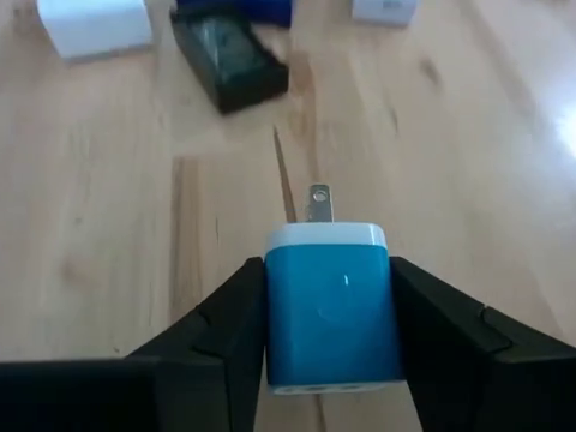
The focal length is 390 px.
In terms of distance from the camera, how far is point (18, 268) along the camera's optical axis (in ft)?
0.458

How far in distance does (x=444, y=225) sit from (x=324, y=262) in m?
0.079

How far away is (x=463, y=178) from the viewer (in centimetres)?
16.4

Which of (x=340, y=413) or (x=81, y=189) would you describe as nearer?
(x=340, y=413)

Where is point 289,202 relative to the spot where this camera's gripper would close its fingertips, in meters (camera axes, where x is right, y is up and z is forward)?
(-0.013, 0.023, 0.047)

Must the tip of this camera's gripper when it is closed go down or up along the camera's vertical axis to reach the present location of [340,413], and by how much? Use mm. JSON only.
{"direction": "down", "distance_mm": 42}

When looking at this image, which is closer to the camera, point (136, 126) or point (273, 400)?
point (273, 400)

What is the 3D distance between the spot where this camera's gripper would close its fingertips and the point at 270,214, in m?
0.052

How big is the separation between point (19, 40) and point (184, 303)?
0.562 ft

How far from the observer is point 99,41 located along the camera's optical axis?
0.610 feet

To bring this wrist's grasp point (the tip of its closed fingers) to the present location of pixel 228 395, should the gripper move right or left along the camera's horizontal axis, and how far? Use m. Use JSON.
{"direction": "left", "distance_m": 0.023}

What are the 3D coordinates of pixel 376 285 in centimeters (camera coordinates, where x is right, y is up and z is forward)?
(2.1, -1.7, 9.3)

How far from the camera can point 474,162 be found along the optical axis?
16.8 centimetres

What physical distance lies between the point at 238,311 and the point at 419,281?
4.1cm

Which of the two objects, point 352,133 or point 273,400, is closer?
point 273,400

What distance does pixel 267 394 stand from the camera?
12.0cm

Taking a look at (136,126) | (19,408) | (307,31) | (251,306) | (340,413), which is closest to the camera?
(19,408)

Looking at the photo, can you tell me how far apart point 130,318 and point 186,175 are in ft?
0.197

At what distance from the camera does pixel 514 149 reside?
0.565ft

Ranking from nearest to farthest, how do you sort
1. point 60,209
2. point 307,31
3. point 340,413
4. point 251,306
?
point 251,306 → point 340,413 → point 60,209 → point 307,31

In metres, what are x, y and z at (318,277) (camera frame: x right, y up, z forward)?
(0.007, -0.015, 0.093)

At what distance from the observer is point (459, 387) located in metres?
0.066

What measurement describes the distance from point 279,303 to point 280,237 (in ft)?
0.055

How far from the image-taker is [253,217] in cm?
15.2

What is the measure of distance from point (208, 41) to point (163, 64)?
0.027 m

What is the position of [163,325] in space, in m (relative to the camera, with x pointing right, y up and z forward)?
(-0.041, -0.037, 0.131)

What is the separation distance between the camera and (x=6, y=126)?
17.2cm
